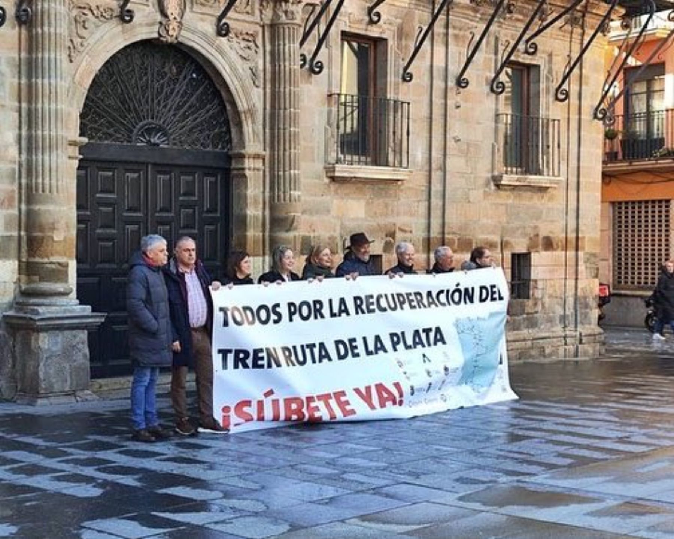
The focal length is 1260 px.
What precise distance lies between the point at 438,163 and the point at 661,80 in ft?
48.4

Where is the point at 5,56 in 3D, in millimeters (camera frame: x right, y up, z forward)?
(-3344, 2143, 12656)

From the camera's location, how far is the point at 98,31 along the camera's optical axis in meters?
13.5

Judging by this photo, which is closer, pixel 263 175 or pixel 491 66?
pixel 263 175

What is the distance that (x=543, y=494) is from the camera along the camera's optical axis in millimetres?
8461

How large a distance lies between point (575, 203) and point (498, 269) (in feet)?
22.8

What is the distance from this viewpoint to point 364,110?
16.8 metres

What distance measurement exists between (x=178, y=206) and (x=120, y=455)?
5.36 m

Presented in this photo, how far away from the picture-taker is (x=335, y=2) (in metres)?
16.0

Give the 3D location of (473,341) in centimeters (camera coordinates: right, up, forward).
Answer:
(143, -75, 1312)

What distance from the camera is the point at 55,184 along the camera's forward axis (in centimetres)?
1282

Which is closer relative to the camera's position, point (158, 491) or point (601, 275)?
point (158, 491)

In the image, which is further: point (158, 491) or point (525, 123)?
point (525, 123)

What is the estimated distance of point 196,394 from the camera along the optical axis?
541 inches

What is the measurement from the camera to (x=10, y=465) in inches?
368

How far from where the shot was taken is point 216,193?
1520cm

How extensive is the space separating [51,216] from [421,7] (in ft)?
22.7

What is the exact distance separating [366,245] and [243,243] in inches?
92.1

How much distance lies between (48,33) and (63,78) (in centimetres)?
46

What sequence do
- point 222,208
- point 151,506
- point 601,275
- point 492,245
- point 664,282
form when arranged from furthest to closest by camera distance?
1. point 601,275
2. point 664,282
3. point 492,245
4. point 222,208
5. point 151,506

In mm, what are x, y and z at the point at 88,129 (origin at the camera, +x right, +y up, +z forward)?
(-2740, 1542, 13836)

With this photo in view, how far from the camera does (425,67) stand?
17.5 metres

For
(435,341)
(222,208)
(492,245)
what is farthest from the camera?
(492,245)
